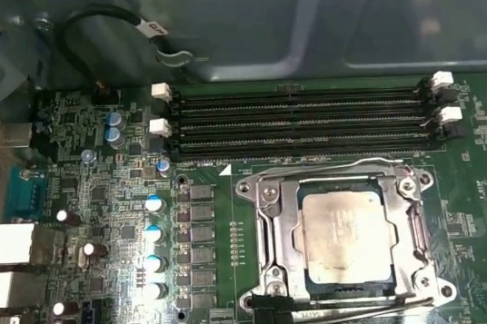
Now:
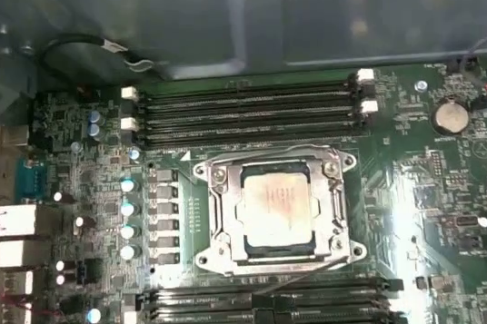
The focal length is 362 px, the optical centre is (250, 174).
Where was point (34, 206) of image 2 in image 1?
[30, 225]
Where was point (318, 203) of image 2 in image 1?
[395, 230]
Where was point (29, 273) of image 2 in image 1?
[14, 319]
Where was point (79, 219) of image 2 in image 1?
[88, 245]
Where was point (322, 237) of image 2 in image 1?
[402, 272]
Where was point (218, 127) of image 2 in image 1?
[266, 136]
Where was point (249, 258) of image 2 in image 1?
[311, 299]
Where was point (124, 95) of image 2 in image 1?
[154, 93]
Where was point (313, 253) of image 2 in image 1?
[394, 293]
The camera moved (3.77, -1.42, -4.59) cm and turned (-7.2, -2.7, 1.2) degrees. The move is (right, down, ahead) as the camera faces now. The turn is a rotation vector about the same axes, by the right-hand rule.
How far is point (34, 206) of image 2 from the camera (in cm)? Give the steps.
In image 1: (30, 225)
Lens distortion: small
Corrected for the turn = (30, 225) rotated by (7.2, 2.7, -1.2) degrees = (55, 183)
Disparity in y = 183 - 206 = -23 px
Pixels from centre = 183 - 174 = 9 px
Depth = (focal length * move down - pixels from centre * move ahead) / disparity = (362 * (-1.42) - 9 * (-4.59)) / (-23) = (-514.04 - (-41.31)) / (-23) = -472.73 / (-23) = 20.6 cm
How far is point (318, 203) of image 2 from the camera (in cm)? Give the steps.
In image 1: (395, 230)
Lens distortion: small
Corrected for the turn = (395, 230) rotated by (7.2, 2.7, -1.2) degrees = (414, 181)
Disparity in x = 414 - 318 = 96 px
Pixels from centre = 414 - 250 = 164 px
Depth = (focal length * move right - pixels from centre * move ahead) / disparity = (362 * 3.77 - 164 * (-4.59)) / 96 = (1364.74 - (-752.76)) / 96 = 2117.5 / 96 = 22.1 cm
